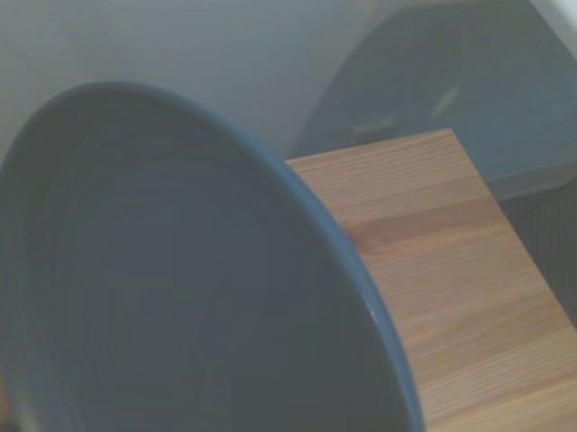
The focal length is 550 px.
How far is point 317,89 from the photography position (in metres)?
0.72

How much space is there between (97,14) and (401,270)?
0.34 m

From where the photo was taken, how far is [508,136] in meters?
1.06

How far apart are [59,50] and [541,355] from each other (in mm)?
452

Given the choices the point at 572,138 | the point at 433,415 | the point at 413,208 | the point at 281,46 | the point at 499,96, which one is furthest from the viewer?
the point at 572,138

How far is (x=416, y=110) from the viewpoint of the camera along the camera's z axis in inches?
34.05

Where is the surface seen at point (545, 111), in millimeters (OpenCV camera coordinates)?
(473, -198, 1023)

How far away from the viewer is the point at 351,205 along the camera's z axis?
0.35 meters

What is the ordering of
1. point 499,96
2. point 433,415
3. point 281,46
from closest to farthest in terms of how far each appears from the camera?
point 433,415 → point 281,46 → point 499,96

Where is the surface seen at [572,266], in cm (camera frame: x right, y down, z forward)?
(64.3, 10.9, 125.9)

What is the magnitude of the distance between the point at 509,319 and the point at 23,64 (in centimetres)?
44.6

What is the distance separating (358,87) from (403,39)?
8.6cm

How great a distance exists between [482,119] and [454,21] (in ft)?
0.95

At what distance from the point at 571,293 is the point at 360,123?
2.346 feet

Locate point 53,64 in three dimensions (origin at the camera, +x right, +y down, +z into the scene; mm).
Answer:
(-211, -141, 508)

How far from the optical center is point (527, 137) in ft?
3.59

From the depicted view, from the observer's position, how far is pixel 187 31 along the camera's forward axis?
0.54m

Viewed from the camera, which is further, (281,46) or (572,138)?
(572,138)

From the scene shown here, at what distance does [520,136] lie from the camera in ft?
3.54

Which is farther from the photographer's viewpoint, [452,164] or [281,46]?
[281,46]

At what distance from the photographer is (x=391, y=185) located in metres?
0.37

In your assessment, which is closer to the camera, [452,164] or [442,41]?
[452,164]

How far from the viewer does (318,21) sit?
24.29 inches
